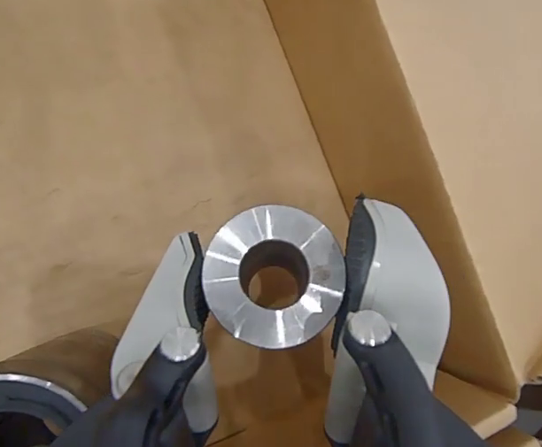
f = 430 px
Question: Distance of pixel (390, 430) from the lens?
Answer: 7.2 cm

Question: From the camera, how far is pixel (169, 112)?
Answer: 17.5 cm

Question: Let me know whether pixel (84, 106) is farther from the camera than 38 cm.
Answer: nope

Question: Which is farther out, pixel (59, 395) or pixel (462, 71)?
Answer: pixel (462, 71)

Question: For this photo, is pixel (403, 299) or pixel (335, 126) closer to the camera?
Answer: pixel (403, 299)

